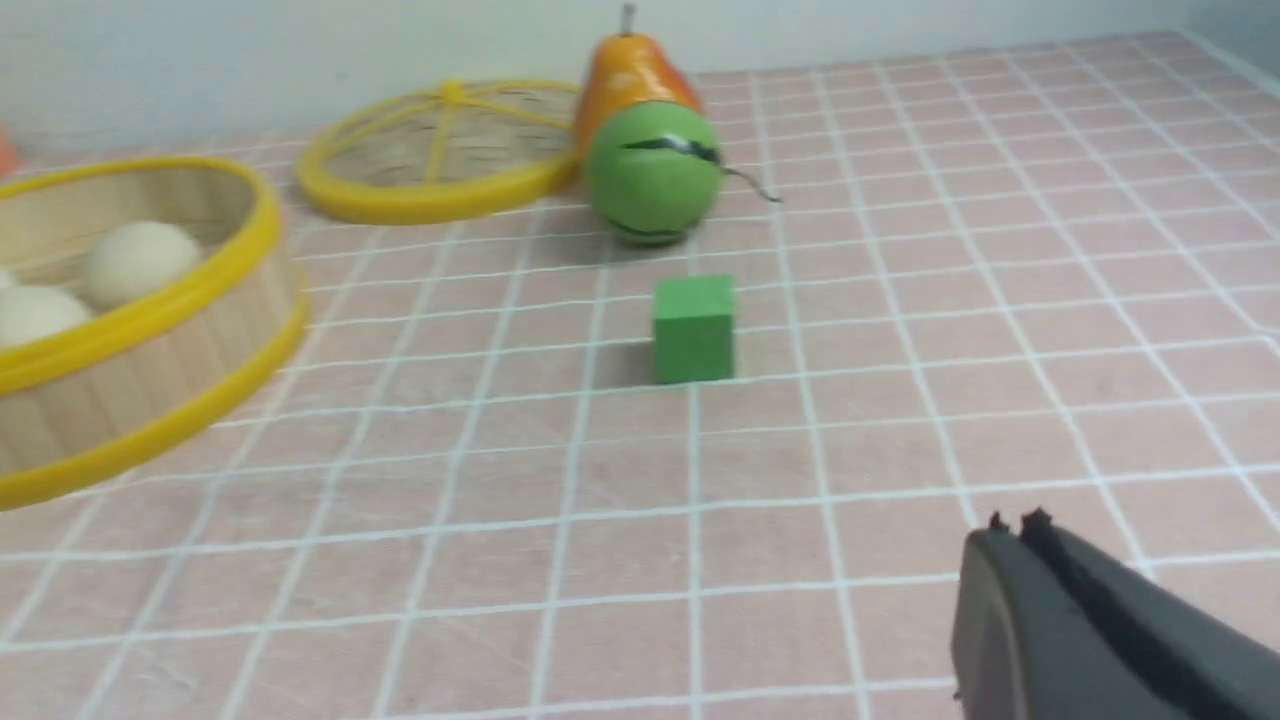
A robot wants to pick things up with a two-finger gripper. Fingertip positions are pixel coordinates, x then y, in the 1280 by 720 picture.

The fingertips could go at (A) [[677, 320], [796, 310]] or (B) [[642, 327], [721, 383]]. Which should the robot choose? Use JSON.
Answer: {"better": "B", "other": "finger_hits_object"}

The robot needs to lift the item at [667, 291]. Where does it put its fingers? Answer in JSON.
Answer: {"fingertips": [[636, 348], [760, 341]]}

